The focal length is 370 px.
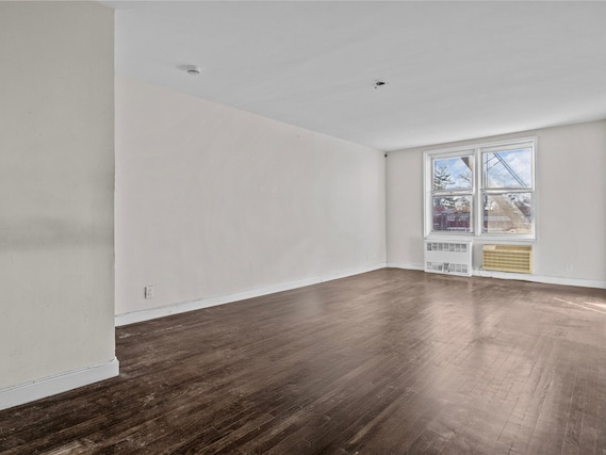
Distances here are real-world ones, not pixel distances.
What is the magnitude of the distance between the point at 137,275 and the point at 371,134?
180 inches

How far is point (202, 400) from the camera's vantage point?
226 cm

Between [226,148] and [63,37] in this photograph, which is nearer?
[63,37]

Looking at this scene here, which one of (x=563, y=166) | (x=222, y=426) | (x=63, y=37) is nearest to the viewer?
(x=222, y=426)

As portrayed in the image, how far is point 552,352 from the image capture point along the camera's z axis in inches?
124

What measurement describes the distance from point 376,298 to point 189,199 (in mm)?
2829

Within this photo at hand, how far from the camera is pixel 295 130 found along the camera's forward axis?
19.7 ft

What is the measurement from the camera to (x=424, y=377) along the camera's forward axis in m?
2.62

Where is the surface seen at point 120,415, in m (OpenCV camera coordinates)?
(-1.04, 1.07, 2.06)

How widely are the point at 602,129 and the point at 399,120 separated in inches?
122

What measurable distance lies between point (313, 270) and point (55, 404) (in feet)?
14.8

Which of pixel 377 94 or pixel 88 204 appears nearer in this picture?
pixel 88 204

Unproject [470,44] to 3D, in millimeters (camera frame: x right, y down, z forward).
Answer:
(1398, -1537, 3148)

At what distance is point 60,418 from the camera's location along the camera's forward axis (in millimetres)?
2027

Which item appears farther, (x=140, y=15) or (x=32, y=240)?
(x=140, y=15)

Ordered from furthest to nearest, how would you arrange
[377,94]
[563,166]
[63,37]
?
[563,166], [377,94], [63,37]

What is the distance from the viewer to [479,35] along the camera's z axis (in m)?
3.00

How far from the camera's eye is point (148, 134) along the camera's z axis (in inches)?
157

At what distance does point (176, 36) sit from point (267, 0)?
93cm

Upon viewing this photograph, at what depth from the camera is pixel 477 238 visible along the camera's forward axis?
712 cm

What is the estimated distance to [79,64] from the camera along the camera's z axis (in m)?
2.48

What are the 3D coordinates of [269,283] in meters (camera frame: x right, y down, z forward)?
(-0.50, 0.84, 5.50)

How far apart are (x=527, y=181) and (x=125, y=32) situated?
6.57m
